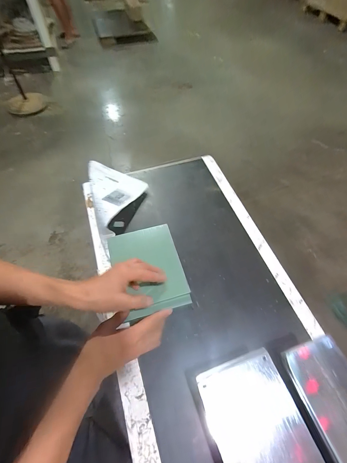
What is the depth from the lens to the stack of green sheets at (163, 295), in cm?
50.5
